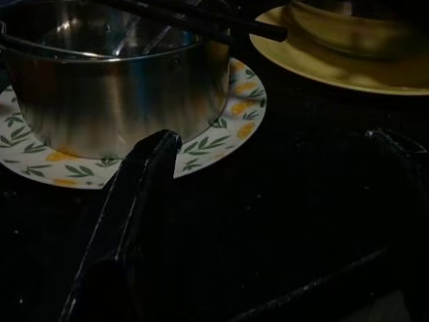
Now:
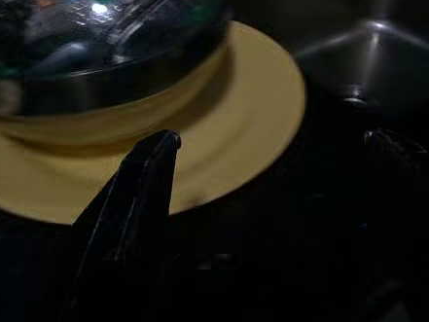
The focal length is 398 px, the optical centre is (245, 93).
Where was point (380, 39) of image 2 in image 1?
out of view
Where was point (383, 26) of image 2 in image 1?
out of view
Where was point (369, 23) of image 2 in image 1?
out of view
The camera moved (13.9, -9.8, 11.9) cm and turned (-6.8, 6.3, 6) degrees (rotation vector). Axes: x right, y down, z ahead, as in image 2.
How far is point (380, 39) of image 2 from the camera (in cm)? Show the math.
Same point in image 1: out of view, so can't triangulate
Depth by eye: about 76.8 cm
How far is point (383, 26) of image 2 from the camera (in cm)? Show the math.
Same point in image 1: out of view, so can't triangulate
Depth by eye: about 77.2 cm
